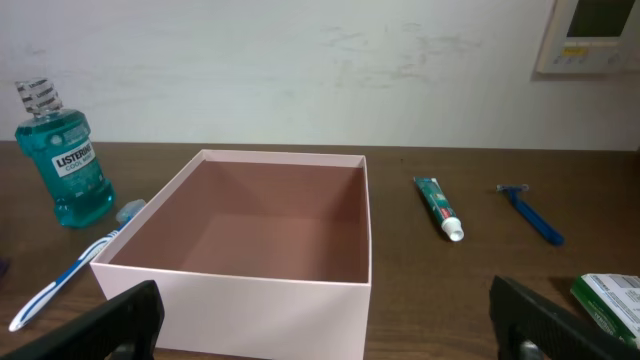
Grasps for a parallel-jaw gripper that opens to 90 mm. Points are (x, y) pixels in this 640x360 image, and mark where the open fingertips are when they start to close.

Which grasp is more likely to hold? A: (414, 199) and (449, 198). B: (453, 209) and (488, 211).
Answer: A

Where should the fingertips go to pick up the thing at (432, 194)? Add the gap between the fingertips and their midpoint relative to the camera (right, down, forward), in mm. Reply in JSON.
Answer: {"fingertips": [[413, 214], [464, 214]], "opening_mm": 67, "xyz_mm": [158, 46, 420]}

